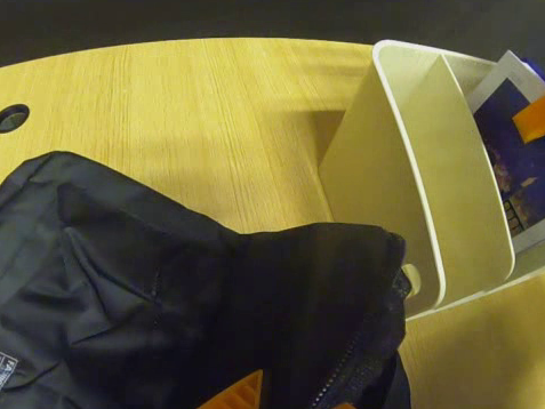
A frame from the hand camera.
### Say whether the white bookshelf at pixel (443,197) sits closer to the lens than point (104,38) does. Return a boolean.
True

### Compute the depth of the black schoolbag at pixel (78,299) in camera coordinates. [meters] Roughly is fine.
Estimated at 0.27 m.

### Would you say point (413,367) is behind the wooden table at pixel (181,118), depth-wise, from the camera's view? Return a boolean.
False

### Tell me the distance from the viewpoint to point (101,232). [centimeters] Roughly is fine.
It's roughly 30 cm from the lens.

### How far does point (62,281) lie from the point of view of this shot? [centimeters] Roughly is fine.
Roughly 27 cm from the viewpoint.

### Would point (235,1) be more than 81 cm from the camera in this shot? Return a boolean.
False

